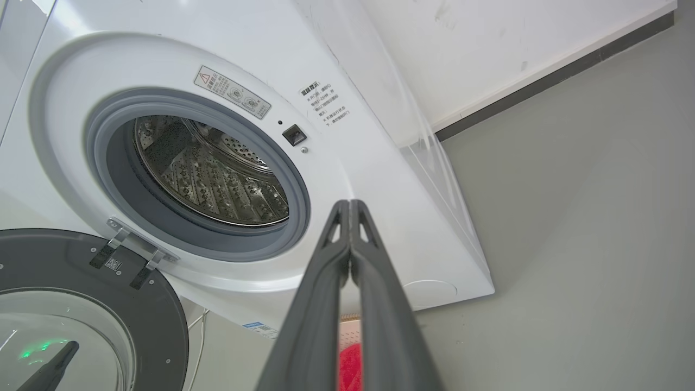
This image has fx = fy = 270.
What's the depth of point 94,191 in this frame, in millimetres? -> 433 mm
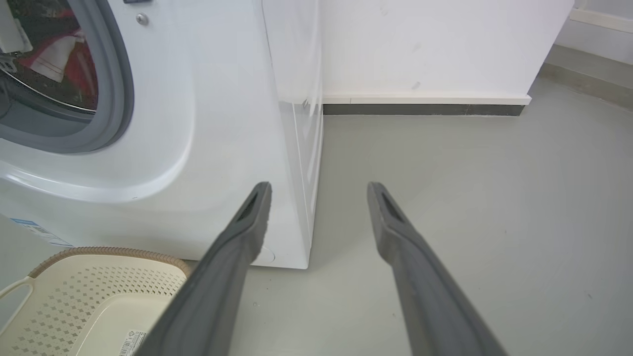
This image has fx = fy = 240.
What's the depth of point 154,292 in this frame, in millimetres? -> 463 mm
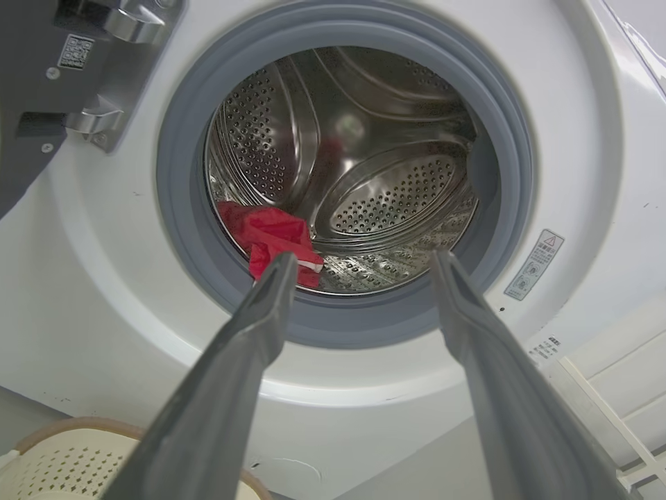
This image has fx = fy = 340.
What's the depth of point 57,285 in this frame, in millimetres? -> 364 mm
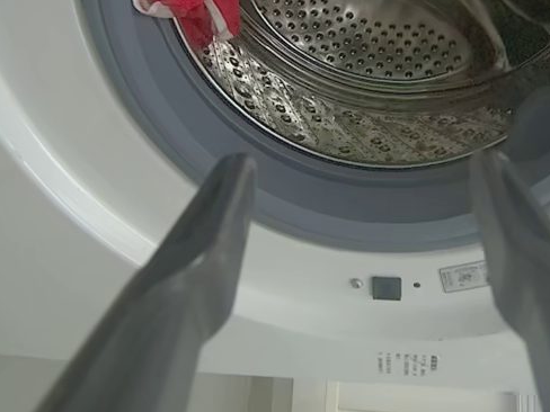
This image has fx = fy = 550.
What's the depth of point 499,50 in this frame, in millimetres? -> 669 mm
